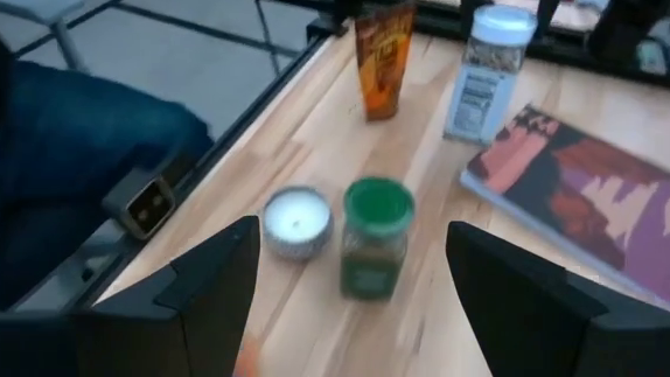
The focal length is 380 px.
If a text caption were centered exactly between the white-lidded jar at (503, 27) and the bagel-seasoning jar at (379, 202), on which side of the caption would the bagel-seasoning jar at (379, 202) be: left or right? Left.
If you ran np.flipud on the photo, which side would the white-lidded jar at (503, 27) appear on, left or right? Right.
